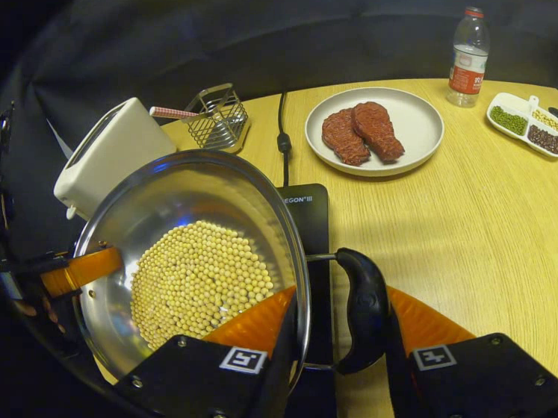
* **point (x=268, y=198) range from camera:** 15.5 cm
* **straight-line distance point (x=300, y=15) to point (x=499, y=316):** 60.1 cm
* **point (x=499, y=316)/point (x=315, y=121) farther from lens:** point (x=315, y=121)
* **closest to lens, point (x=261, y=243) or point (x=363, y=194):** point (x=261, y=243)
